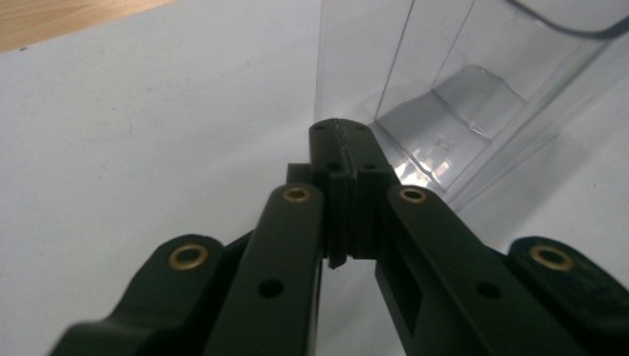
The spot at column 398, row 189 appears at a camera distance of 0.084 m.
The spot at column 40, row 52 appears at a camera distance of 0.177 m.
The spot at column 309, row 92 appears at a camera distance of 0.173 m.
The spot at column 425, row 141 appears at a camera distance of 0.164 m.
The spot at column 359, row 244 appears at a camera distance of 0.091 m.
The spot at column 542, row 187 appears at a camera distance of 0.149 m.
